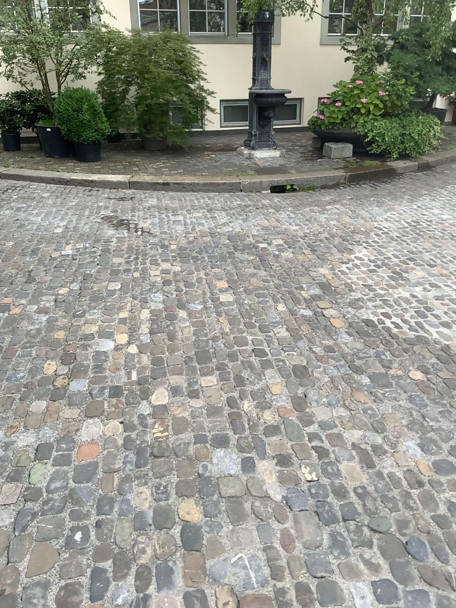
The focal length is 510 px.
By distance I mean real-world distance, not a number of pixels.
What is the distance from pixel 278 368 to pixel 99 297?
1471 millimetres

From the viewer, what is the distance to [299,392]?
2.62 meters

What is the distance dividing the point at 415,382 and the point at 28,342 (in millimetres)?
2209

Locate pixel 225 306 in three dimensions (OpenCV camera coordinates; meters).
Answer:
(-0.01, 0.06, 3.53)

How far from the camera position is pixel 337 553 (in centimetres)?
175

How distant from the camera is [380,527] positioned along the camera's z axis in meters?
1.85

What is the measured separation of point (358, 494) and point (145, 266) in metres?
2.69

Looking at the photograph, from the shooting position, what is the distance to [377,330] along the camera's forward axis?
321 cm

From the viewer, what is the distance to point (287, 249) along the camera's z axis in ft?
15.2

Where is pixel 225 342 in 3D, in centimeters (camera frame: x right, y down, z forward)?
(-1, 27, 309)

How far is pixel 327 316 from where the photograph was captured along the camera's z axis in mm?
3398

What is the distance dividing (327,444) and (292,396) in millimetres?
379

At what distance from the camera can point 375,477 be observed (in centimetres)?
207

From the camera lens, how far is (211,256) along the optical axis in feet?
14.5

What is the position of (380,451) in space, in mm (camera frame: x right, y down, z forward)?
(668, 672, 2207)

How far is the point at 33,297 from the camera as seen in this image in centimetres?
358
